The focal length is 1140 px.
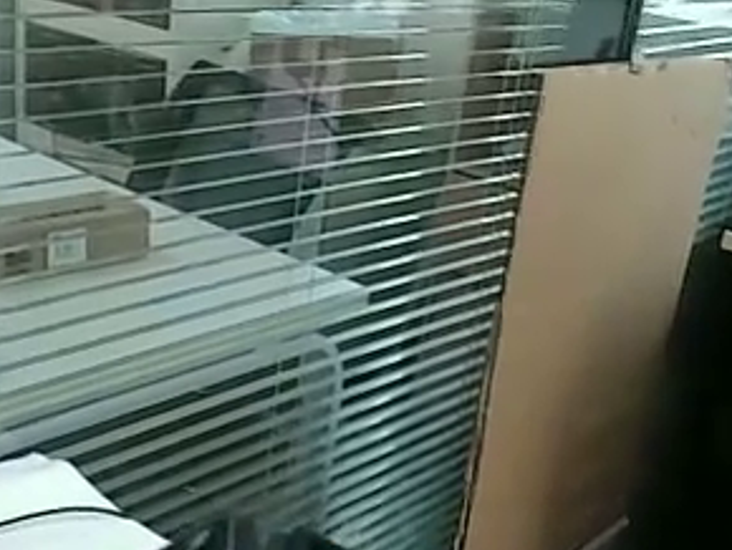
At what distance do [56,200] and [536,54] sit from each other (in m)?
0.584

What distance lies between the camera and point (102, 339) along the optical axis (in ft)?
2.953

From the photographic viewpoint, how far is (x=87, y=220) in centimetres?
86.6

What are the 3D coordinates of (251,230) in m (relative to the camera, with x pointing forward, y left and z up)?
(0.997, 0.100, 0.039)

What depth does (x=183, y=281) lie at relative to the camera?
3.116 feet

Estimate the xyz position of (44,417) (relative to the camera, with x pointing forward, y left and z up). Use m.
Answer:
(0.885, 0.255, -0.113)

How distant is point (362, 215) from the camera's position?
1.104 m

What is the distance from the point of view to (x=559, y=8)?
4.035ft

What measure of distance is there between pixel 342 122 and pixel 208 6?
19.3 centimetres

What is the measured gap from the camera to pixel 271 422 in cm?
109.7

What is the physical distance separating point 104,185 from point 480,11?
1.472 ft

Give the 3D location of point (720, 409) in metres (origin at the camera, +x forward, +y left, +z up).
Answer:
(1.782, -0.542, -0.209)

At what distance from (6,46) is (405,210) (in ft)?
1.555

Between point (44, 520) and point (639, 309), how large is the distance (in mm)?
903

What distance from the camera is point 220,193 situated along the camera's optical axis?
0.961 meters

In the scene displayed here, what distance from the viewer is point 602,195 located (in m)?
1.313

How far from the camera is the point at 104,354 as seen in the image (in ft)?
2.973

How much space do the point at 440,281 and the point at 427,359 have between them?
0.092 meters
